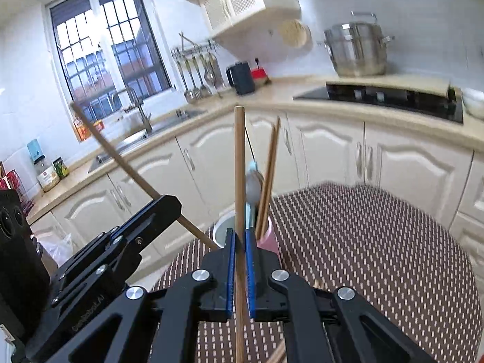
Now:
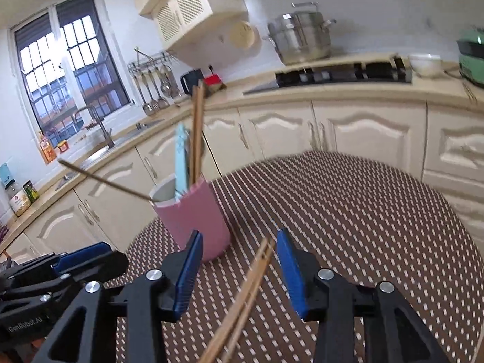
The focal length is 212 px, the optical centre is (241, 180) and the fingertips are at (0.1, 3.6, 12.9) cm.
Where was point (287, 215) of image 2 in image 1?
[323, 246]
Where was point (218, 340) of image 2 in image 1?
out of view
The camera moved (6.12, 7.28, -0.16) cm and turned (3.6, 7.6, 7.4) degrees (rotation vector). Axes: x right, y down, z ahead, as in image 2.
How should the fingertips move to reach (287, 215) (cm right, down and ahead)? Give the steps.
Same point in image 1: (323, 246)
Lens distortion: too large to triangulate
Depth ≈ 31.8 cm
Right of the camera ≈ 7.1 cm
Down from the camera ≈ 5.4 cm
From the fingertips = (right, down, depth) − fingertips = (7.1, 5.4, 31.8) − (0.1, 3.6, 12.9) = (7.0, 1.8, 18.9) cm
Between the fingers? no
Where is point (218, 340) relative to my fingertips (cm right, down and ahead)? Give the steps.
Same point in image 1: out of view, so can't triangulate
Depth ≈ 17.4 cm
Right of the camera ≈ -2.4 cm
Down from the camera ≈ 16.8 cm
From the fingertips = (right, down, depth) − fingertips = (-2.4, 16.8, 17.4) − (0.1, 3.6, 12.9) = (-2.5, 13.2, 4.5) cm
Between the fingers? no
